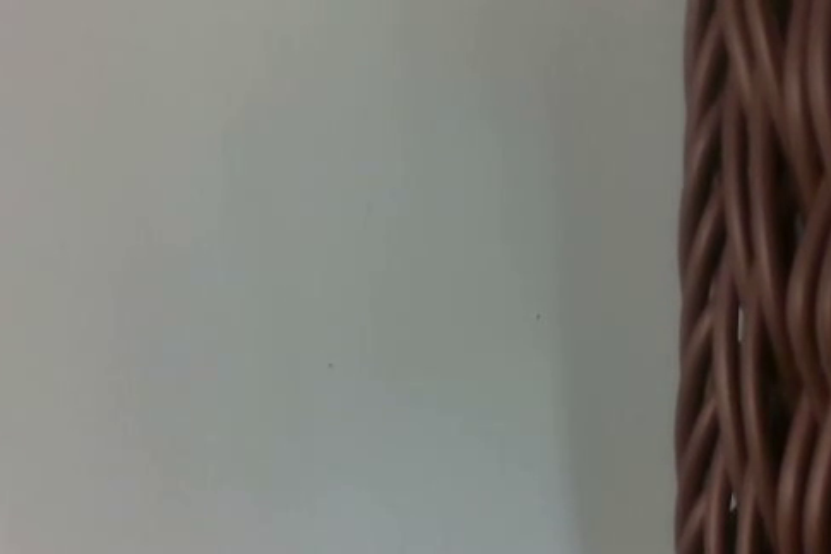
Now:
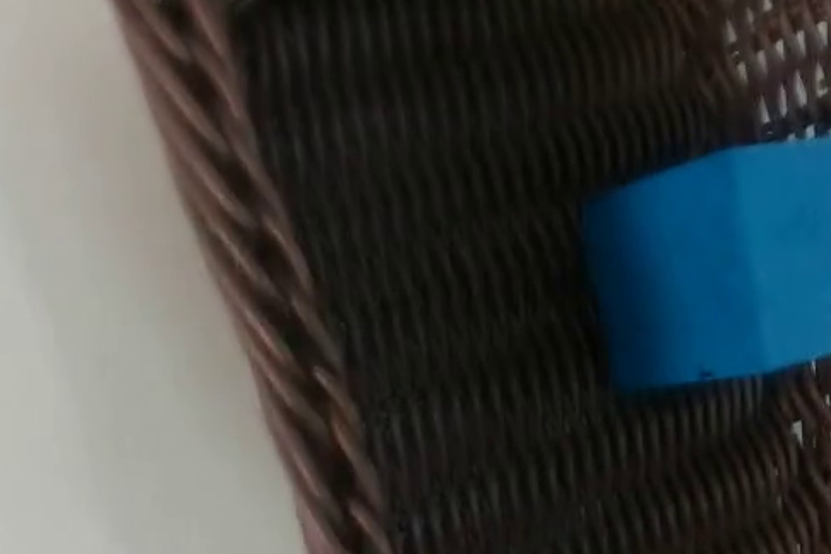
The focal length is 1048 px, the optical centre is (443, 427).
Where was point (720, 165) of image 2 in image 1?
out of view
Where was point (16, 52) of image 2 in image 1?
out of view
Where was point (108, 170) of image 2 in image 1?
out of view
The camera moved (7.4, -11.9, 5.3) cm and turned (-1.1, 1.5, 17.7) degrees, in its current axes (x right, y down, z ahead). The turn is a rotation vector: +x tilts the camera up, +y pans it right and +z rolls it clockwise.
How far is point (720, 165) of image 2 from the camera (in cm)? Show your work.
Match in image 1: out of view, so can't triangulate
Estimated depth ≈ 22.8 cm
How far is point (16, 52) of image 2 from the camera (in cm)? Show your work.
Match in image 1: out of view, so can't triangulate
Estimated depth ≈ 22.9 cm
